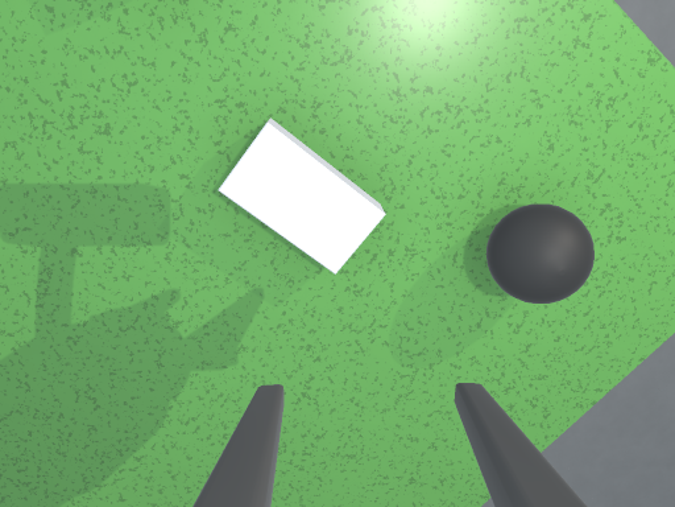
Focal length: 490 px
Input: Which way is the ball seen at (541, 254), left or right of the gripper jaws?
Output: right
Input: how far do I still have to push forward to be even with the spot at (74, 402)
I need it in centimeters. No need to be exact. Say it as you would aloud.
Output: twenty-three centimetres
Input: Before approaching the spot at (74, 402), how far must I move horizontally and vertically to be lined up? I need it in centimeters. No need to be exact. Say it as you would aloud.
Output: left by twenty-one centimetres and down by sixteen centimetres
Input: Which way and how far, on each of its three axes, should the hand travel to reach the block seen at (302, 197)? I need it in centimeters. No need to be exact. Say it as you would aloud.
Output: left by three centimetres, up by one centimetre and forward by twenty centimetres
